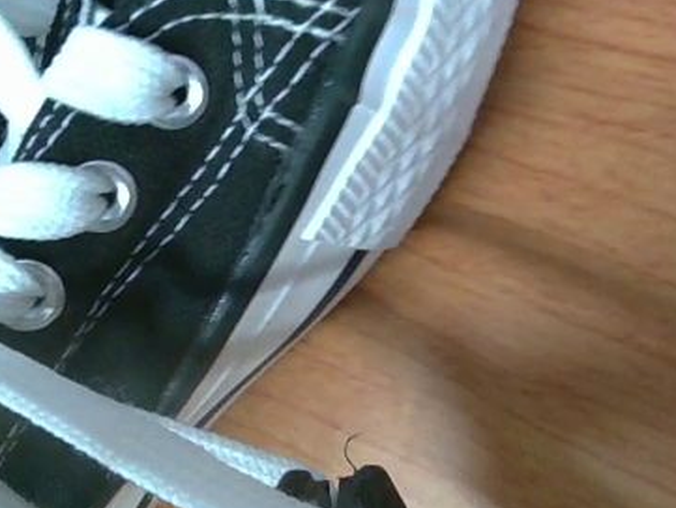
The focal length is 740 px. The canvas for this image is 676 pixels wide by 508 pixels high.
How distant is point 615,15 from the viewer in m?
0.106

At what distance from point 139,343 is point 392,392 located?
0.136 ft

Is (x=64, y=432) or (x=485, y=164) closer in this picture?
(x=64, y=432)

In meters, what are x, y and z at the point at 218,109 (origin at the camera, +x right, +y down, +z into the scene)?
(-0.016, -0.019, 0.097)

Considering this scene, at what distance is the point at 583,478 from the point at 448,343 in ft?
0.090

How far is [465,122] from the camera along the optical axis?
107mm

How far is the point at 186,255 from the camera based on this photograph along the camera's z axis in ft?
0.336

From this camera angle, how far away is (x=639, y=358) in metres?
0.101

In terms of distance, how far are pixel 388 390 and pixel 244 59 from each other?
0.059 m

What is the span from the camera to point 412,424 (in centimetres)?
11.9

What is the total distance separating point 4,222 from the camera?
9.5cm

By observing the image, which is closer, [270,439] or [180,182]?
[180,182]

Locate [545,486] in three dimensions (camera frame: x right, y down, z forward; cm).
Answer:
(3.0, 3.4, 10.7)

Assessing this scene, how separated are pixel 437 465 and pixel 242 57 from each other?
0.224 ft

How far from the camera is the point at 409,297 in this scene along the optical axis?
121 mm

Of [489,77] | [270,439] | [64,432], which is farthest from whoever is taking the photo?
[270,439]

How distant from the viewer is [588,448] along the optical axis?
10.4 centimetres

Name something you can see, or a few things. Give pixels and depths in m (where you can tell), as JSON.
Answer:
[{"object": "flat white lace", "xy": [81, 426]}, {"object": "shoe", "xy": [229, 154], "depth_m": 0.098}]
